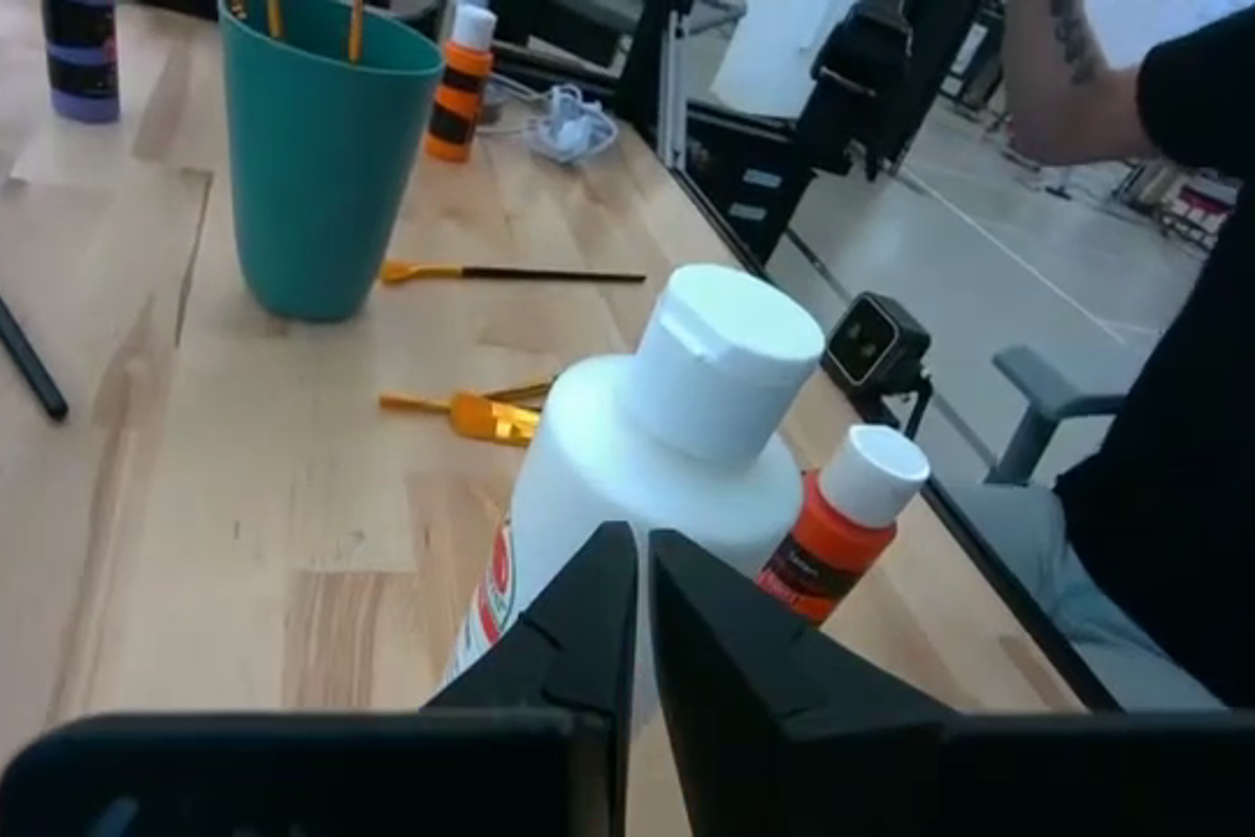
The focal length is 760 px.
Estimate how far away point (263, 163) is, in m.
0.298
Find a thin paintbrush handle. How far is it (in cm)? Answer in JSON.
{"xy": [470, 270], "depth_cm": 42.3}
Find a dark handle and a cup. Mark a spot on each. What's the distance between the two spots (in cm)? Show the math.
Dark handle: at (5, 326), depth ≈ 27.0 cm
Cup: at (326, 115), depth ≈ 28.3 cm
Gap in the image plane ≈ 13.9 cm
Depth gap = 28.3 - 27.0 = 1.3 cm
Straight-line distance = √(gap in the image plane² + depth gap²) = √(13.9² + 1.3²) = 14.0 cm
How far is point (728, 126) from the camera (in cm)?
77.8
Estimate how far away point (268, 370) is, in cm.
29.0
